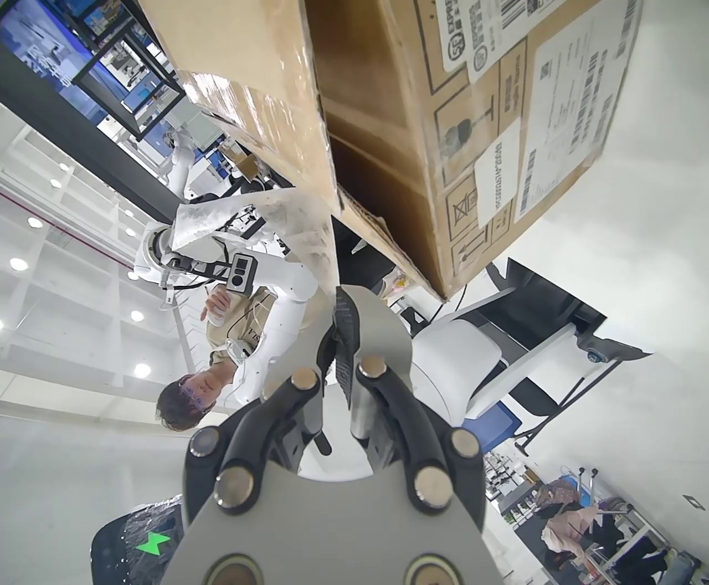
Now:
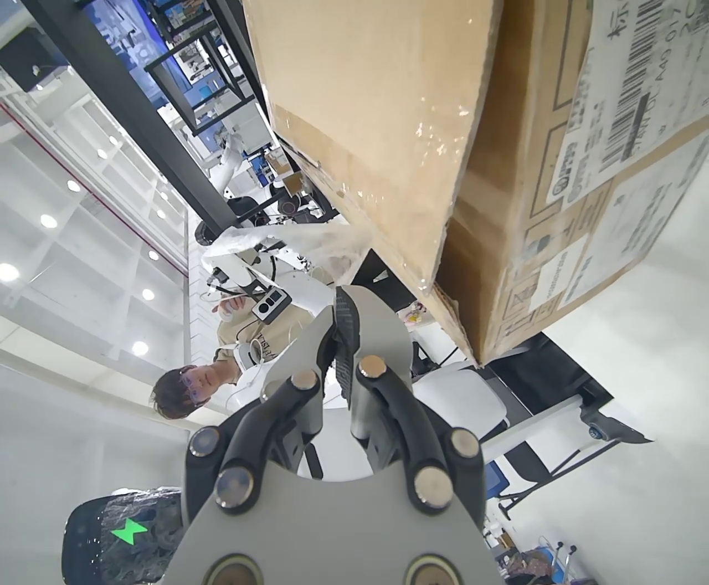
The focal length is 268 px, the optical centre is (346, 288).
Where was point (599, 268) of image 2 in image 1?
[550, 168]
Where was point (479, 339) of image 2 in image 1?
[436, 269]
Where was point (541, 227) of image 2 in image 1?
[453, 108]
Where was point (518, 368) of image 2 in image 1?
[508, 308]
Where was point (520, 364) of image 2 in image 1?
[509, 305]
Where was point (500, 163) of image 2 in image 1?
[369, 24]
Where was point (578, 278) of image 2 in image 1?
[527, 182]
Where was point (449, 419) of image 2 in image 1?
[446, 370]
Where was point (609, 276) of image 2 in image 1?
[565, 178]
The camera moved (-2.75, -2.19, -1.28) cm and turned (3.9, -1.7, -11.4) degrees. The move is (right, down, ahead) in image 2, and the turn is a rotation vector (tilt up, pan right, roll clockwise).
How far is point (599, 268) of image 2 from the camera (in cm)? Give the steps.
In image 1: (550, 168)
Lens distortion: too large to triangulate
Depth by eye ≈ 16.0 cm
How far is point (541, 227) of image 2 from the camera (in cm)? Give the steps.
In image 1: (453, 108)
Lens distortion: too large to triangulate
Depth by eye ≈ 10.1 cm
